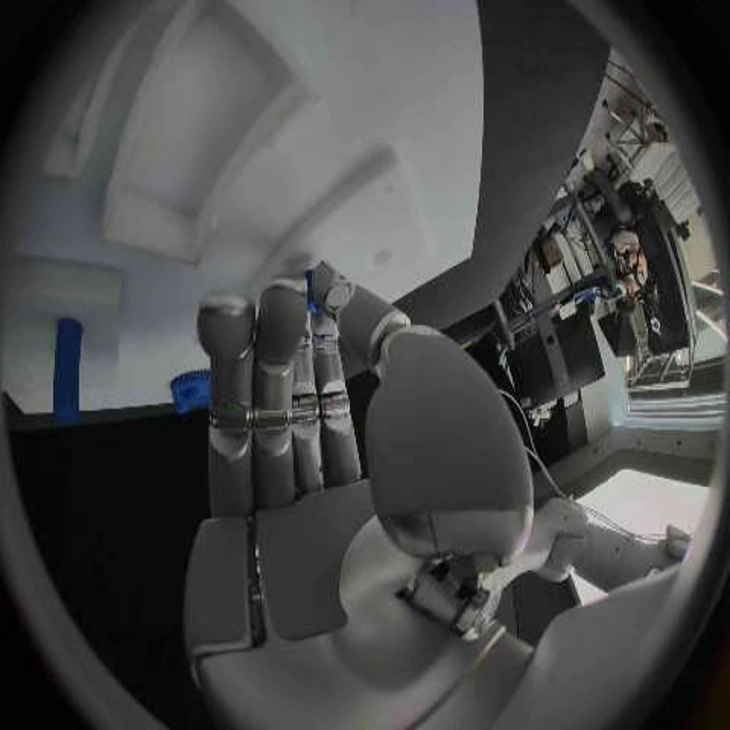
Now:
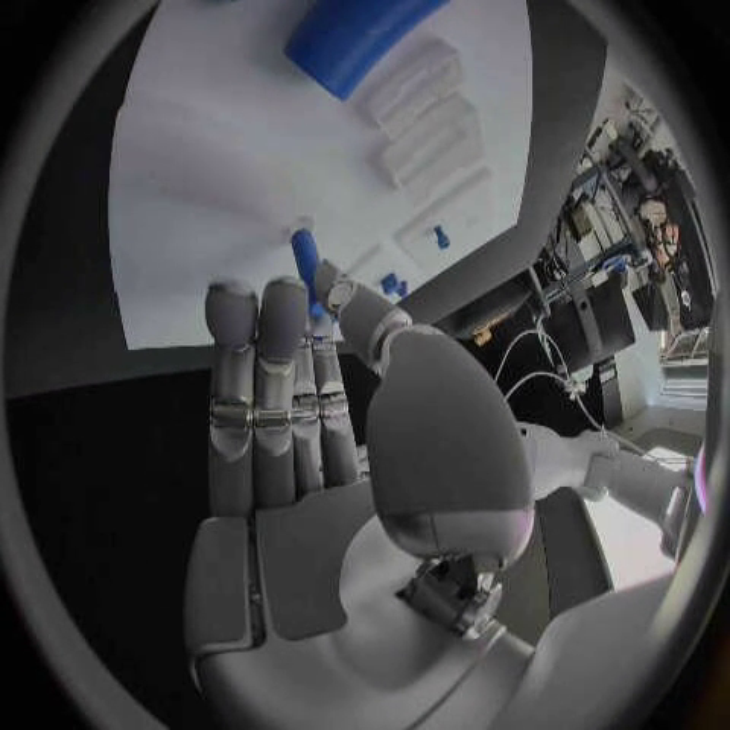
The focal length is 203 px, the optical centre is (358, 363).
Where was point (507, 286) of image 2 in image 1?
[470, 318]
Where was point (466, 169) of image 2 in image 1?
[334, 158]
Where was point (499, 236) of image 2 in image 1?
[447, 272]
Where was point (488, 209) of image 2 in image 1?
[417, 234]
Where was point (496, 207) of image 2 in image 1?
[432, 231]
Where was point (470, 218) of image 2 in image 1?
[382, 250]
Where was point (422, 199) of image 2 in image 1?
[252, 234]
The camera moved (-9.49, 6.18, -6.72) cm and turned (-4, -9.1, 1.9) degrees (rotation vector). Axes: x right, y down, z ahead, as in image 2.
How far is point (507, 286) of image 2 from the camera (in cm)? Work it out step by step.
Same point in image 1: (470, 318)
Lens distortion: too large to triangulate
Depth by eye ≈ 104.0 cm
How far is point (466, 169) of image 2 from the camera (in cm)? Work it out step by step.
Same point in image 1: (334, 158)
Lens distortion: too large to triangulate
Depth by eye ≈ 13.1 cm
